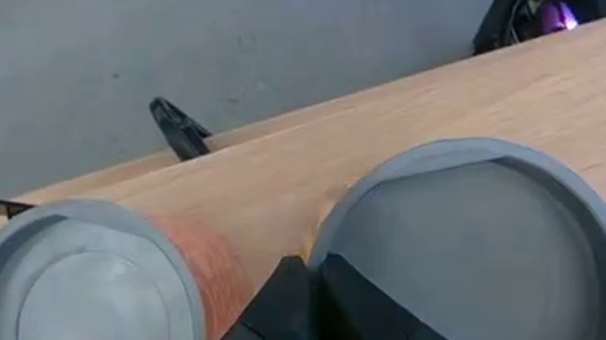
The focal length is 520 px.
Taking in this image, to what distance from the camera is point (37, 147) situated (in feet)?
4.21

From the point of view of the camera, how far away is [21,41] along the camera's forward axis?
1.33 metres

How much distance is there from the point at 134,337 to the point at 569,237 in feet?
0.34

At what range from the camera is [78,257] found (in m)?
0.12

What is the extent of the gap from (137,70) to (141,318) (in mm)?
1254

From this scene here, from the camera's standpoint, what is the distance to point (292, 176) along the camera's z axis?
0.17 meters

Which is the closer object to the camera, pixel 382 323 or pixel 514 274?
pixel 382 323

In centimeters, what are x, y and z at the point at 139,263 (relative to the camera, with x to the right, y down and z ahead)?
(-3.8, 2.2, 11.7)

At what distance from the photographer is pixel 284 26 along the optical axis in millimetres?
1250

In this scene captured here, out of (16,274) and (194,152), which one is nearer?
(16,274)

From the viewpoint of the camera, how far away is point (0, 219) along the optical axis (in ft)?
0.51

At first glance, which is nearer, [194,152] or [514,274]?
[514,274]

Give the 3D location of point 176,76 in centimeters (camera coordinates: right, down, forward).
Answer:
(-31.2, -22.8, 126.3)

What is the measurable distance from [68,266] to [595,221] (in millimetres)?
124

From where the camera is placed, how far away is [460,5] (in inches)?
47.65

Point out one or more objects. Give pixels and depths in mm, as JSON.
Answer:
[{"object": "red-labelled can", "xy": [83, 315], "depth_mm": 117}]

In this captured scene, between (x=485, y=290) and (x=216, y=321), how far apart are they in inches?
2.55

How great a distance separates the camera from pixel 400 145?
169mm
